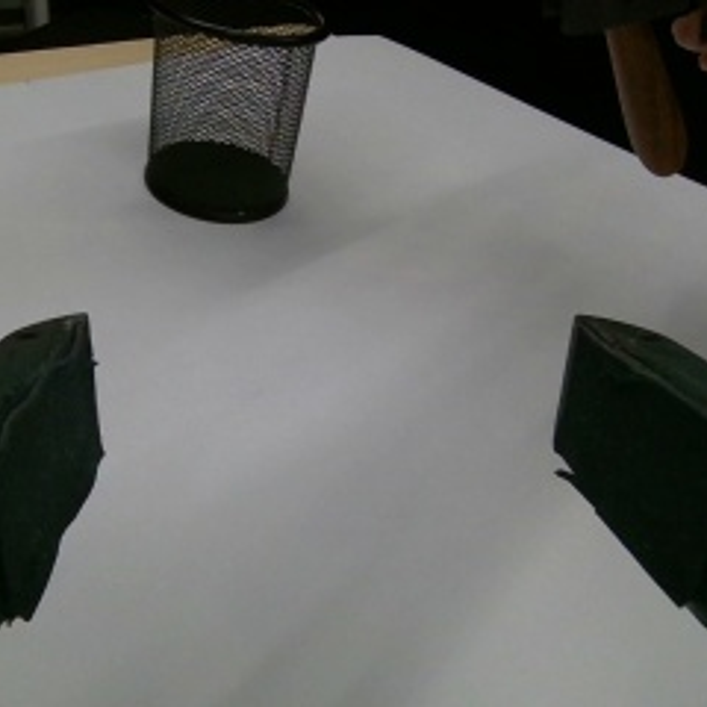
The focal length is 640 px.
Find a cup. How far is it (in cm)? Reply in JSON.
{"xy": [234, 45], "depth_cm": 28.2}
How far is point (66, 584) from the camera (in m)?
0.187
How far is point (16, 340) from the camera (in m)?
0.092
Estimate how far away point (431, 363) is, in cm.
29.3
